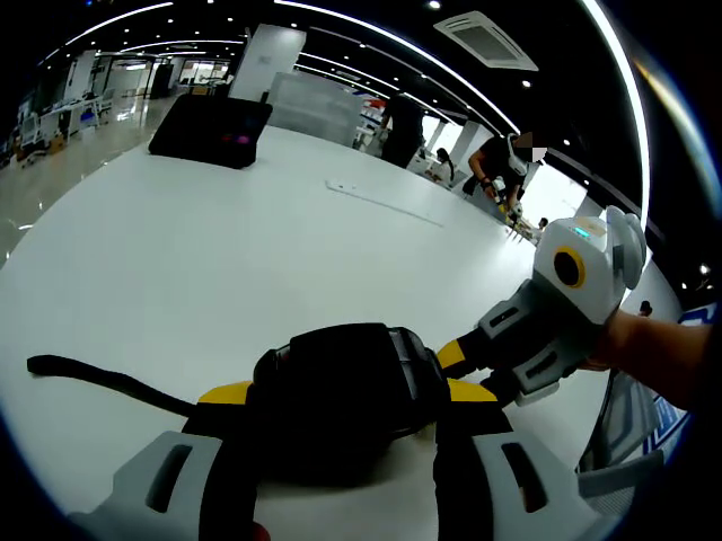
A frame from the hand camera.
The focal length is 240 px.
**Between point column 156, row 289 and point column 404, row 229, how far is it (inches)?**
About 15.7 inches.

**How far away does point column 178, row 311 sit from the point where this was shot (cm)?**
14.5 centimetres or so.

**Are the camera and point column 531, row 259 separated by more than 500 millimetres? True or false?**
true

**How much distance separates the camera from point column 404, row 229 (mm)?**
The depth is 436 millimetres.

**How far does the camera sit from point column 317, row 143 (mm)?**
Depth: 795 millimetres.

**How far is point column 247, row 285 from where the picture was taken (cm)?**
About 19.4 centimetres.

